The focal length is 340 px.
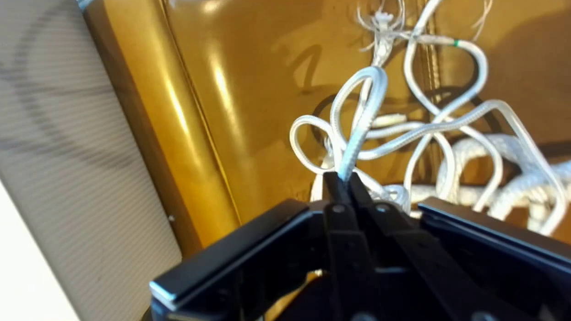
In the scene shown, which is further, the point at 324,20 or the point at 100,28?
the point at 100,28

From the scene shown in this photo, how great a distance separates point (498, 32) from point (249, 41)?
20.5 cm

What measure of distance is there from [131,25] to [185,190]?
18.5cm

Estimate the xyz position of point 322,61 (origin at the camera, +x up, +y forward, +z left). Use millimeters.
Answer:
(89, 303, -33)

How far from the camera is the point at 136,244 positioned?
0.369 meters

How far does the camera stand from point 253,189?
1.220ft

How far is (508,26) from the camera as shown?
0.835ft

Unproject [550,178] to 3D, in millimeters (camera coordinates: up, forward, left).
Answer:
(-14, 266, -210)

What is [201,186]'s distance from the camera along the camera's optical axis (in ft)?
1.267

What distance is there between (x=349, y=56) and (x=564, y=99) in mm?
169

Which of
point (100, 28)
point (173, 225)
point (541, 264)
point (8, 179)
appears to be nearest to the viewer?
point (541, 264)

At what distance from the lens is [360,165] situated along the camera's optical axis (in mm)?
330

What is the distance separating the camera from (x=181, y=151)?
0.375 metres

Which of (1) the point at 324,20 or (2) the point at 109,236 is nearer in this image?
(1) the point at 324,20

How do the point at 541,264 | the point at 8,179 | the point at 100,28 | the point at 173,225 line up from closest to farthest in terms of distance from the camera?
1. the point at 541,264
2. the point at 8,179
3. the point at 100,28
4. the point at 173,225

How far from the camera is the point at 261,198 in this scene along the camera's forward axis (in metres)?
0.373

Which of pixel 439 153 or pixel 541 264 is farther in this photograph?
pixel 439 153

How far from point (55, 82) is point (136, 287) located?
0.719 ft

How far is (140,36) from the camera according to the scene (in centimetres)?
33.8

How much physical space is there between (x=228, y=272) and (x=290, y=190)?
0.267m

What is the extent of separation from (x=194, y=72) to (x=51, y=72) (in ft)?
0.410

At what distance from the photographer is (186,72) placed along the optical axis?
1.127 ft

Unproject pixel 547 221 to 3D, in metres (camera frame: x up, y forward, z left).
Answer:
(-0.051, 0.284, -0.221)
